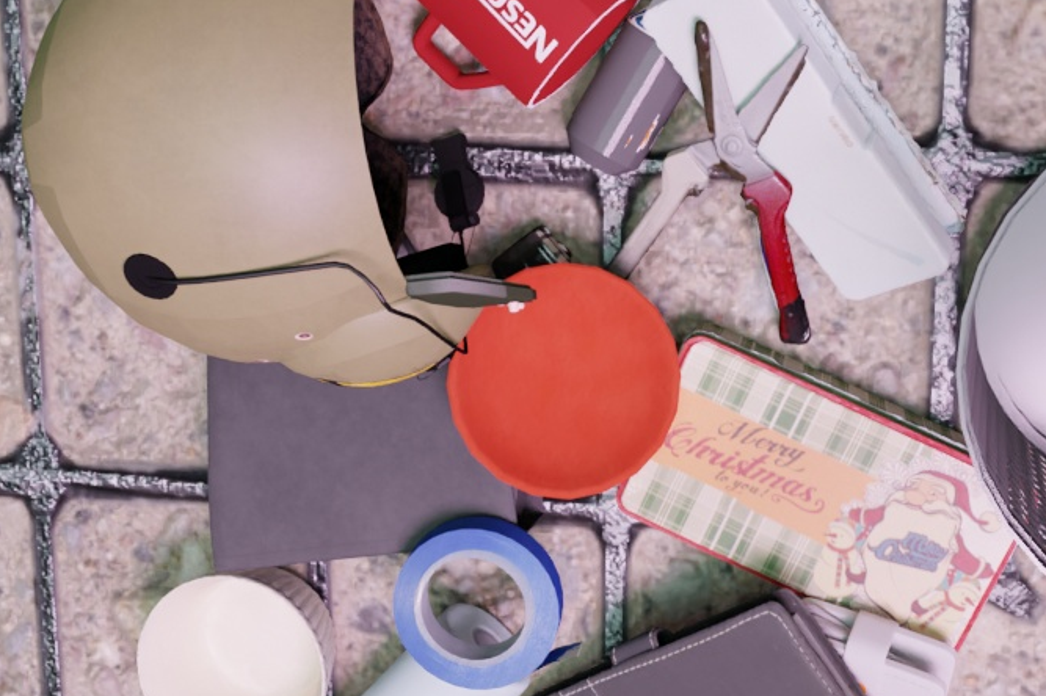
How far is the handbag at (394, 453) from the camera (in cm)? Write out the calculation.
Endpoints: (209, 508), (538, 502)
Real size ≈ 18.7 cm
Size in the image = √((538 − 209)² + (508 − 502)²) = 329 px
Focal length ≈ 1440 px
Depth = focal length × real size / size in the image = 1440 × 18.7 / 329 = 81.8 cm
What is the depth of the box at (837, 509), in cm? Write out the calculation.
Endpoints: (672, 424), (1003, 571)
Real size ≈ 19.7 cm
Size in the image = √((1003 − 672)² + (571 − 424)²) = 362 px
Depth = focal length × real size / size in the image = 1440 × 19.7 / 362 = 78.4 cm
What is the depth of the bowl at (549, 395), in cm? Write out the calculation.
Endpoints: (562, 263), (562, 499)
Real size ≈ 12.5 cm
Size in the image = 499 − 263 = 236 px
Depth = focal length × real size / size in the image = 1440 × 12.5 / 236 = 76.3 cm
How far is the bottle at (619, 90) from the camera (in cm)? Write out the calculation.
Endpoints: (658, 46), (585, 163)
Real size ≈ 7.3 cm
Size in the image = √((658 − 585)² + (163 − 46)²) = 138 px
Depth = focal length × real size / size in the image = 1440 × 7.3 / 138 = 76.2 cm
